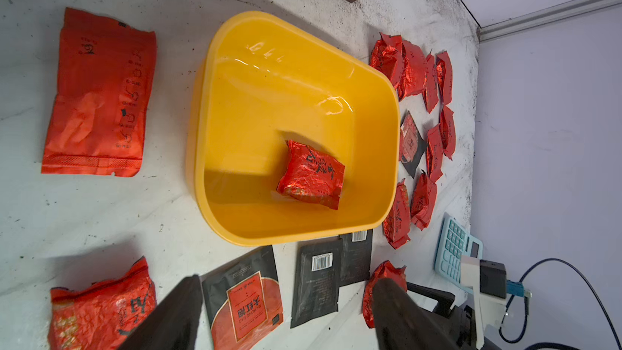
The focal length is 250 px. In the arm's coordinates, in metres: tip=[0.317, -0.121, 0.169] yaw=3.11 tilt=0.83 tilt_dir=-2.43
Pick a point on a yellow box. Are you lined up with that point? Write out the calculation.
Yellow box: pixel (280, 87)
Spot straight below the gripper: (177, 221)
Error right in the image ~ 0.099 m
Error up in the image ~ 0.123 m
Image right, in the arm's axes = (cos(yaw), sin(yaw)) = (cos(3.11), sin(3.11)) = (-1.000, 0.032)
Image up, in the arm's axes = (-sin(yaw), cos(yaw)) = (-0.032, -1.000)
Move = error right * image right + error up * image up = 0.099 * (-1.000, 0.032) + 0.123 * (-0.032, -1.000) = (-0.103, -0.120) m
Target = tip + move = (0.317, -0.121) + (-0.103, -0.120) = (0.214, -0.241) m
Distance to move = sqrt((-0.103)**2 + (-0.120)**2) = 0.158 m
Lined up (within 0.02 m)? 0.158 >= 0.02, so no
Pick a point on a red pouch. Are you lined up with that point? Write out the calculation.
Red pouch: pixel (106, 68)
Spot straight below the gripper: (177, 221)
Error right in the image ~ -0.053 m
Error up in the image ~ 0.106 m
Image right, in the arm's axes = (cos(yaw), sin(yaw)) = (cos(3.11), sin(3.11)) = (-1.000, 0.032)
Image up, in the arm's axes = (-sin(yaw), cos(yaw)) = (-0.032, -1.000)
Move = error right * image right + error up * image up = -0.053 * (-1.000, 0.032) + 0.106 * (-0.032, -1.000) = (0.050, -0.108) m
Target = tip + move = (0.317, -0.121) + (0.050, -0.108) = (0.367, -0.229) m
Distance to move = sqrt(0.050**2 + (-0.108)**2) = 0.119 m
Lined up (within 0.02 m)? 0.119 >= 0.02, so no
